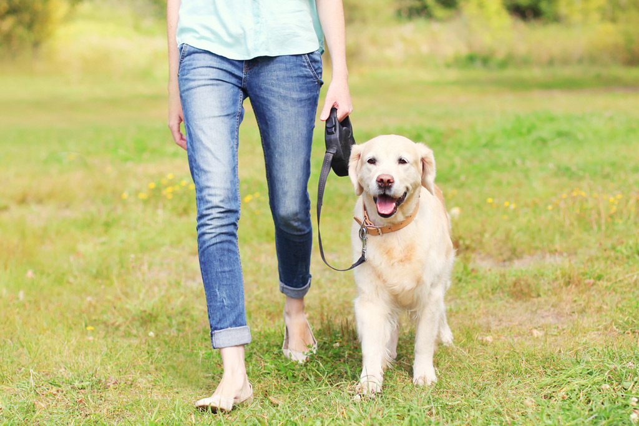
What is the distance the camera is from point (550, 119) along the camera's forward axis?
898 cm

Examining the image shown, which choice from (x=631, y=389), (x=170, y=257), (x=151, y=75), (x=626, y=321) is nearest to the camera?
(x=631, y=389)

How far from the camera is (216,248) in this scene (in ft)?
8.45

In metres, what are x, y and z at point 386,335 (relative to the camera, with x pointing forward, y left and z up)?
(2.80, -0.29, -0.52)

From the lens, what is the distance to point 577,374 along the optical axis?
2.44m

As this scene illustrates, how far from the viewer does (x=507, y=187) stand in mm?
5938

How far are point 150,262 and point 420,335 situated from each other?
2.53 m

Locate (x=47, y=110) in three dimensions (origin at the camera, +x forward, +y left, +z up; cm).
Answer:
(1630, 675, 253)

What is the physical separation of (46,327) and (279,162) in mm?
1641

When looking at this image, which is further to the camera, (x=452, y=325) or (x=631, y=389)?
(x=452, y=325)

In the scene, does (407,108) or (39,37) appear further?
(39,37)

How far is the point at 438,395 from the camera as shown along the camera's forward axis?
249cm

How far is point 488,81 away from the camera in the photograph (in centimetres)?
1830

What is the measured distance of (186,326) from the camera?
3.62 metres

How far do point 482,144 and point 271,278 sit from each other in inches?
177

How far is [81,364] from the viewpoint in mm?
2984

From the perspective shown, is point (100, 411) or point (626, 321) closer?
point (100, 411)

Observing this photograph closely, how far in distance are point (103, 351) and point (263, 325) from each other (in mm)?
817

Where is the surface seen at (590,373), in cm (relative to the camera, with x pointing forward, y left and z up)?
(245, -101, -60)

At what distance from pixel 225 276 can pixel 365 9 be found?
24.6 metres

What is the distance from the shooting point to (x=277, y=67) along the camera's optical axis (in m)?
2.80

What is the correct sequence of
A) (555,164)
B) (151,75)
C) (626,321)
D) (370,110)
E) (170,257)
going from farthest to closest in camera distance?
(151,75) → (370,110) → (555,164) → (170,257) → (626,321)

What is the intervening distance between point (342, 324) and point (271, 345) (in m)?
0.37
